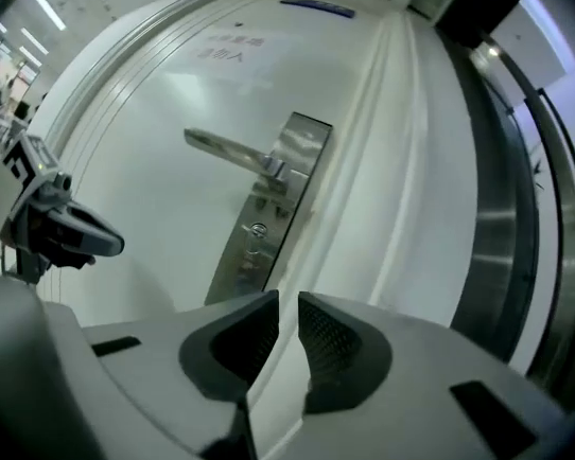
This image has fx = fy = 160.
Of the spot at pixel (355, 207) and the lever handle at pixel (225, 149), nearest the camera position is the lever handle at pixel (225, 149).
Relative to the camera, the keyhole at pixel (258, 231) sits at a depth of 20.3cm.
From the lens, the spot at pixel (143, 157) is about 21.0cm away.
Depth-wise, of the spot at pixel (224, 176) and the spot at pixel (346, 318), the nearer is the spot at pixel (346, 318).
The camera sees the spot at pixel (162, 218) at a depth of 20.9cm.
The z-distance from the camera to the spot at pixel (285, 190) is 20.6cm.
